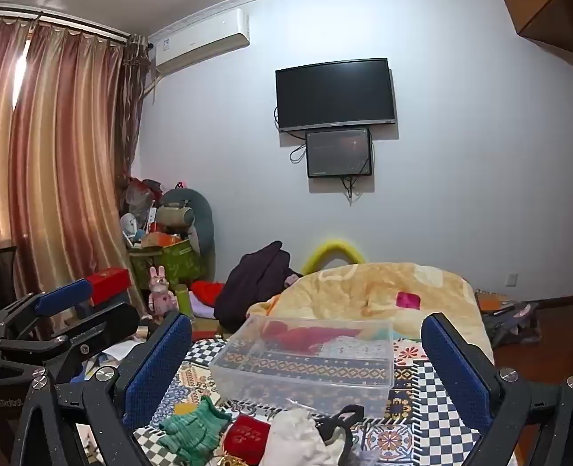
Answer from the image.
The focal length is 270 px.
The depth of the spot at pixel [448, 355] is 8.5 centimeters.
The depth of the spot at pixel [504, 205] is 134.6 centimeters.
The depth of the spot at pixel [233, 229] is 198.4 centimeters.
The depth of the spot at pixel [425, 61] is 133.4 centimeters.
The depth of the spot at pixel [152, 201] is 196.0 centimeters.
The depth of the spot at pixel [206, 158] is 194.9 centimeters.
